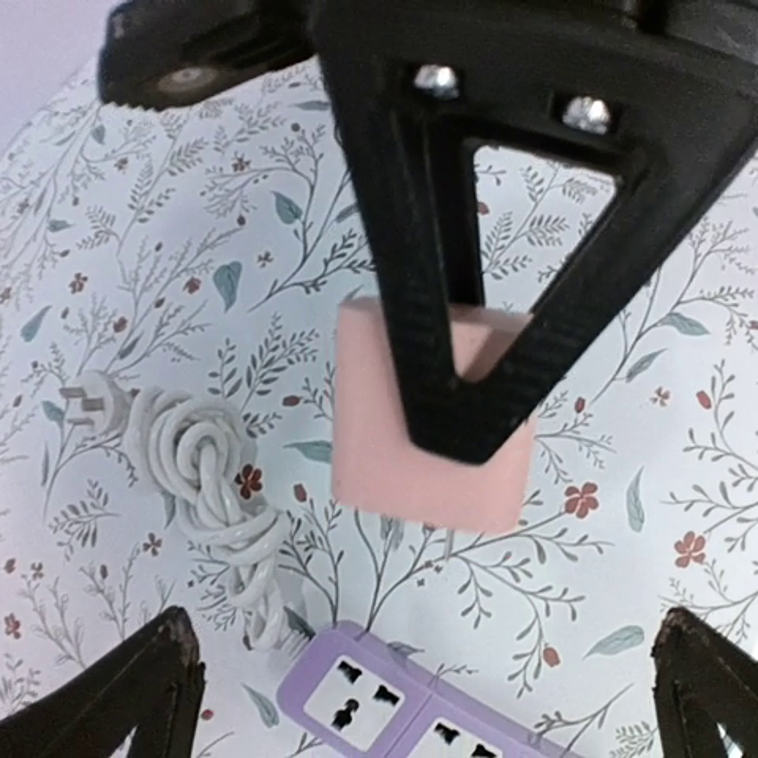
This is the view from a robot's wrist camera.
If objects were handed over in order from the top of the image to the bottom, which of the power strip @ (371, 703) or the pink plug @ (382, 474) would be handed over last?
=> the power strip
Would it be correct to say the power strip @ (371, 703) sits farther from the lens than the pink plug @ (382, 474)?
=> yes
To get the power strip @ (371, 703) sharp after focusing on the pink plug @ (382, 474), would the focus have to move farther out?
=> yes
